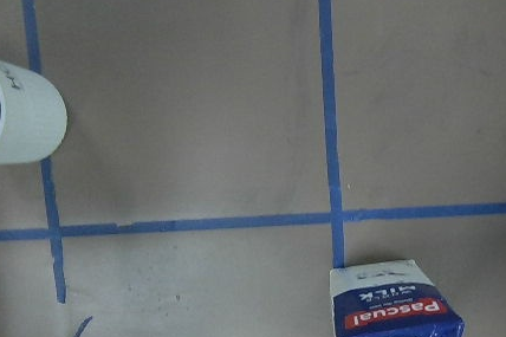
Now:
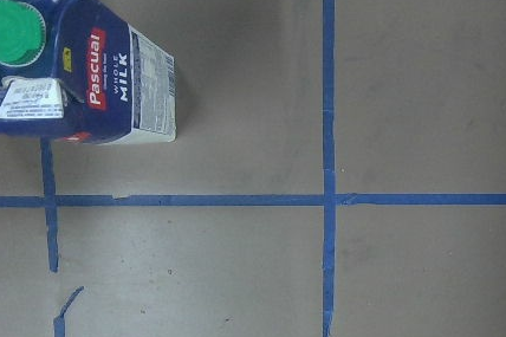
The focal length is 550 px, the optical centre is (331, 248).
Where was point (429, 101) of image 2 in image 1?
[435, 110]
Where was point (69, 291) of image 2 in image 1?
[78, 321]
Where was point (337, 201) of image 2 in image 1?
[344, 218]
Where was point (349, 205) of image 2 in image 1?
[357, 221]
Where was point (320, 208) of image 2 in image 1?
[328, 226]
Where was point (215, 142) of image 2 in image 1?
[217, 164]
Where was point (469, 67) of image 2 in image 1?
[475, 73]
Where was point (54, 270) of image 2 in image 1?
[62, 301]
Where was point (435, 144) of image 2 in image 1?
[443, 155]
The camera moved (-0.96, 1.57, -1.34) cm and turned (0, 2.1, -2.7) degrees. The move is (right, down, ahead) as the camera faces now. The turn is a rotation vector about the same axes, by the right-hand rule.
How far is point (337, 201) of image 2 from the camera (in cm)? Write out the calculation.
Match in image 1: (344, 218)
Lens distortion: small
With the camera's turn undone = (344, 218) rotated by (0, -2.1, 2.7) degrees = (325, 218)
Parallax in y = 218 − 201 = 17 px
Pixels from centre = 218 − 248 = -30 px
Depth = (focal length × move down − pixels from centre × move ahead) ÷ parallax = (550 × 1.57 − (-30) × (-1.34)) ÷ 17 = (863.5 − 40.2) ÷ 17 = 823.3 ÷ 17 = 48.4 cm
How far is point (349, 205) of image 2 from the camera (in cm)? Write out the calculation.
Match in image 1: (357, 221)
Lens distortion: small
With the camera's turn undone = (357, 221) rotated by (0, -2.1, 2.7) degrees = (338, 222)
Parallax in y = 222 − 205 = 17 px
Pixels from centre = 222 − 248 = -26 px
Depth = (focal length × move down − pixels from centre × move ahead) ÷ parallax = (550 × 1.57 − (-26) × (-1.34)) ÷ 17 = (863.5 − 34.84) ÷ 17 = 828.66 ÷ 17 = 48.7 cm
